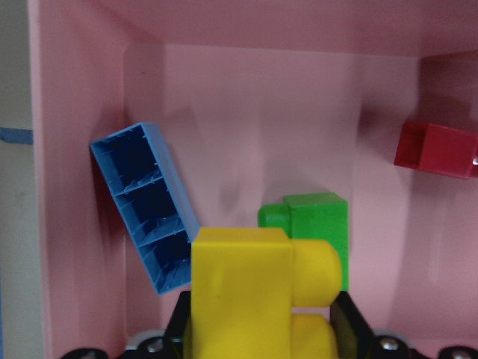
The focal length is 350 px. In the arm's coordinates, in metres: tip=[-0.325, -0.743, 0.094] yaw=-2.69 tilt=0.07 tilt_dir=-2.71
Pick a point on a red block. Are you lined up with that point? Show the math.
Red block: at (430, 147)
Going straight down, the gripper lands at: (267, 305)
Error right in the picture ≈ 0.115 m
Error up in the picture ≈ 0.068 m
Picture right, in the arm's axes = (cos(yaw), sin(yaw)) = (cos(-2.69), sin(-2.69)) = (-0.900, -0.436)
Picture up, in the arm's axes = (-sin(yaw), cos(yaw)) = (0.436, -0.900)
Move = error right * picture right + error up * picture up = 0.115 * (-0.900, -0.436) + 0.068 * (0.436, -0.900) = (-0.074, -0.111) m
Target = tip + move = (-0.325, -0.743) + (-0.074, -0.111) = (-0.399, -0.854) m
Distance to move = sqrt((-0.074)^2 + (-0.111)^2) = 0.133 m
Lined up (within 0.02 m)? 0.133 >= 0.02, so no
